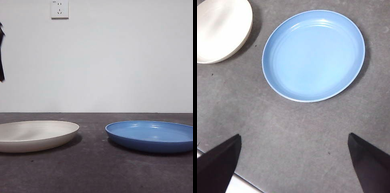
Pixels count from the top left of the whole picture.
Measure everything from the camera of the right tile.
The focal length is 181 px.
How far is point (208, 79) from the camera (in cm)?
42.7
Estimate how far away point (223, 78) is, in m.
0.42
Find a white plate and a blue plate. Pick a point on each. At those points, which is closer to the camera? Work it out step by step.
White plate: pixel (215, 30), depth ~ 46.1 cm
Blue plate: pixel (314, 53), depth ~ 37.1 cm
Compare the depths: 37.1 < 46.1
Closer to the camera: blue plate
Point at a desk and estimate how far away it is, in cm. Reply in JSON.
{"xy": [295, 120], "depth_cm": 34.3}
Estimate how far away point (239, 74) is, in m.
0.41
